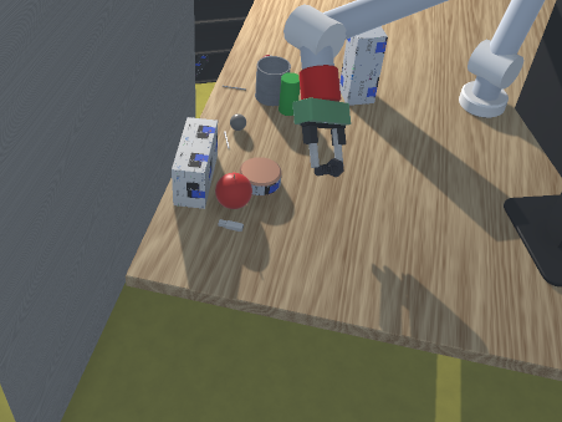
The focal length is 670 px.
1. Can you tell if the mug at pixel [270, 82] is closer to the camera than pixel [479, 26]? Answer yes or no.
Yes.
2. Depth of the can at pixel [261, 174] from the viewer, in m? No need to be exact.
1.3 m.
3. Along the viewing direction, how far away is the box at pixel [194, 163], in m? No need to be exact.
1.3 m.
